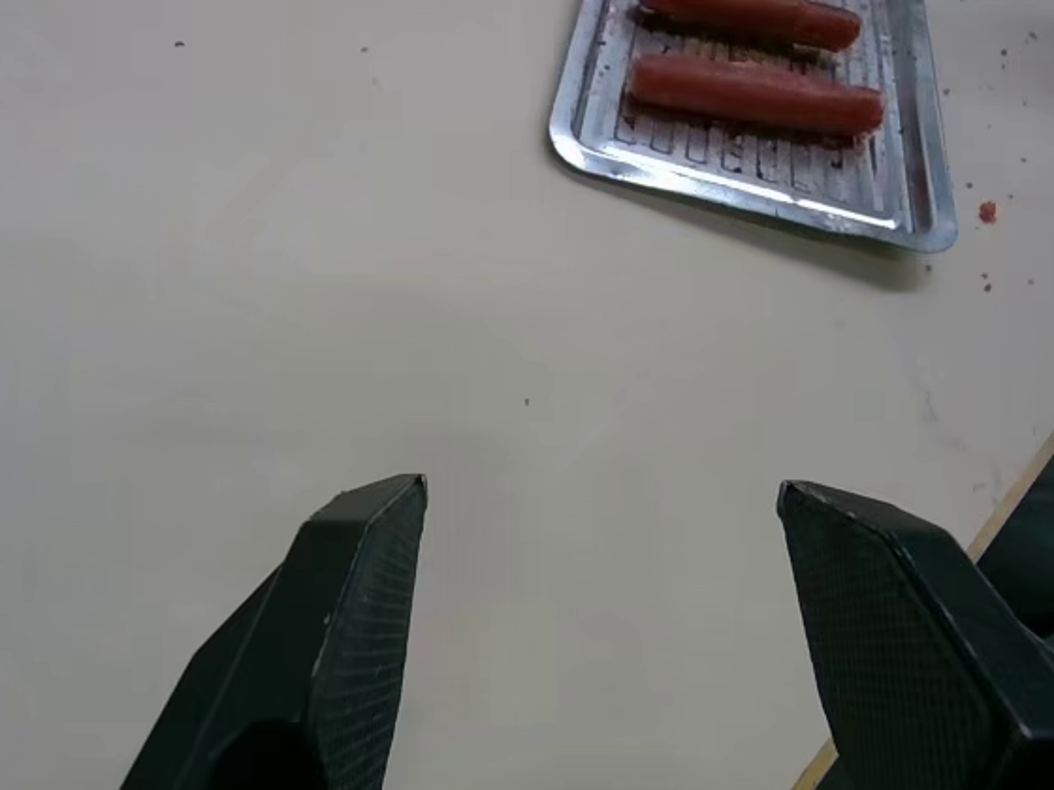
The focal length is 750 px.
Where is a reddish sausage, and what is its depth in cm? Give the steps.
Position in the image: (751, 93)
Endpoints: (632, 75), (881, 112)
Size in pixels = √((881 - 632)² + (112 - 75)²) = 252 px
True size ≈ 7.9 cm
Distance from the camera = focal length × true size / size in pixels = 750 × 7.9 / 252 = 23.5 cm
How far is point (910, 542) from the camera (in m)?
0.07
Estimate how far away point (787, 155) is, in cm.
22.6
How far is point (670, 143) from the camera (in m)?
0.22
